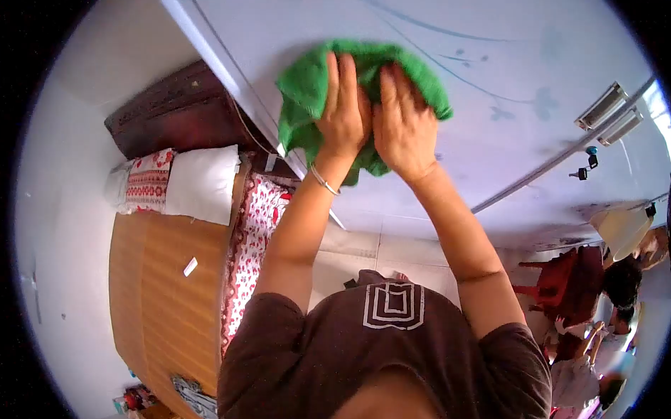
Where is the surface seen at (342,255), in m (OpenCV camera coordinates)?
(0.049, 0.325, 1.524)

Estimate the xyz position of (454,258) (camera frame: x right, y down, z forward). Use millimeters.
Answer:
(176, 71, 284)

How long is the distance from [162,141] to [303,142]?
1.592 metres

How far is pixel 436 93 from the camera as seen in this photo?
0.580 ft

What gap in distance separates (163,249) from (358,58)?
1.678 metres

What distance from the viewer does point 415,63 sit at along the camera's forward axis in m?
0.160

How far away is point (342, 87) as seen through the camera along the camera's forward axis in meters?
0.207

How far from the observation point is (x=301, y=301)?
0.321 metres

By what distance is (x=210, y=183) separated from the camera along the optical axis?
112.5 centimetres

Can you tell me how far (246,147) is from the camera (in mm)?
1137

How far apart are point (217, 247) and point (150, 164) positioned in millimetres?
988

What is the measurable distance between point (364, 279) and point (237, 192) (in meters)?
0.893

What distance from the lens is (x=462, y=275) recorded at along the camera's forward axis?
288mm

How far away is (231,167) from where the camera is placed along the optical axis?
110.1 cm

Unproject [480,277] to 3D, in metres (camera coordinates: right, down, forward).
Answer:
(0.215, 0.099, 0.261)

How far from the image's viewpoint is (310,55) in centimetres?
15.6
